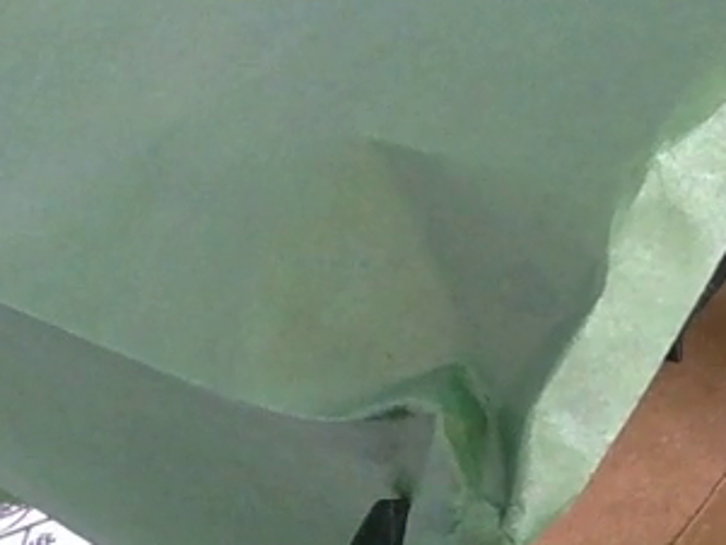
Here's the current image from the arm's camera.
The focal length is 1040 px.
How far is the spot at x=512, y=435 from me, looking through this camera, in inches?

4.1 in.

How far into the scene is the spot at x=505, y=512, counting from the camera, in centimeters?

10.1 cm.

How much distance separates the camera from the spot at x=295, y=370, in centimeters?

12.3 cm.

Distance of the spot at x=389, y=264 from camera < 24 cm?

Yes.

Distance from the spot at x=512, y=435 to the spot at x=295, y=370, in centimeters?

3.0 cm.

